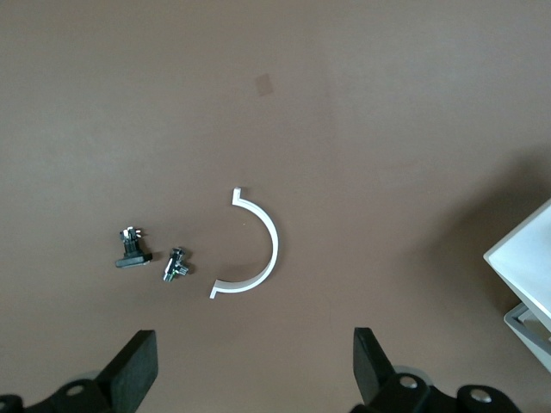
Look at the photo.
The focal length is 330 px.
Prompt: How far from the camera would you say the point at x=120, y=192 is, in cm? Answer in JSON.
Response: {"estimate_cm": 55.7}

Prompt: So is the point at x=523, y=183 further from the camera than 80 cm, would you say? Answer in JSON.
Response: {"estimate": false}

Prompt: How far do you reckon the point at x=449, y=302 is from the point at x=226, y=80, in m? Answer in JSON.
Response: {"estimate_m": 0.528}

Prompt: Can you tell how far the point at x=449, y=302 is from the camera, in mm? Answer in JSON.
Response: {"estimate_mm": 579}

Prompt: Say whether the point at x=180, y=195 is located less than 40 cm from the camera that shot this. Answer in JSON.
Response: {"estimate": false}

